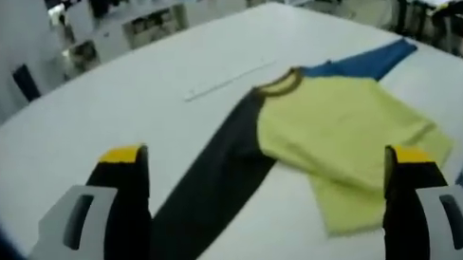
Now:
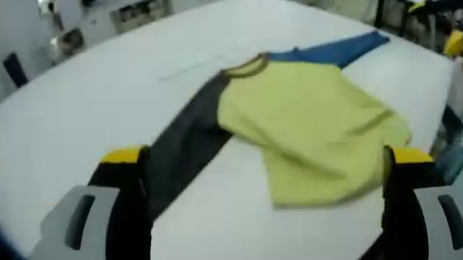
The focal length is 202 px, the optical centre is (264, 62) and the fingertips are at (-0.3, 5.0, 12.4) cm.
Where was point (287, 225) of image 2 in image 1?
[343, 252]
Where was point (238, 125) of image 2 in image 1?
[281, 150]
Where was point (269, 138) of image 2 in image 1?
[315, 162]
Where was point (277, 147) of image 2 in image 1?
[325, 172]
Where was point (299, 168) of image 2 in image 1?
[350, 192]
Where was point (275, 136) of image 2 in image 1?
[321, 159]
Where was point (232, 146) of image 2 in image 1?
[277, 173]
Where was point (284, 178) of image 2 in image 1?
[337, 204]
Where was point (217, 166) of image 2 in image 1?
[263, 196]
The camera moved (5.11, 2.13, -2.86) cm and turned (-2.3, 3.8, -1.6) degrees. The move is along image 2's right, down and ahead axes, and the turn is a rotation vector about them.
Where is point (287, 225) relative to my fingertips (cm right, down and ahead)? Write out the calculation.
In image 1: (343, 252)
Lens distortion: too large to triangulate
Estimated depth ≈ 19.9 cm
Right of the camera ≈ 2.9 cm
Down from the camera ≈ 21.2 cm
From the fingertips = (right, down, depth) - fingertips = (2.9, 21.2, 19.9) - (-0.3, 5.0, 12.4) = (3.2, 16.2, 7.5) cm
Between the fingers? no
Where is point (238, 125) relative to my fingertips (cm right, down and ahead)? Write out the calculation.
In image 1: (281, 150)
Lens distortion: too large to triangulate
Estimated depth ≈ 34.3 cm
Right of the camera ≈ -4.6 cm
Down from the camera ≈ 11.1 cm
From the fingertips = (right, down, depth) - fingertips = (-4.6, 11.1, 34.3) - (-0.3, 5.0, 12.4) = (-4.3, 6.1, 21.9) cm
Between the fingers? no
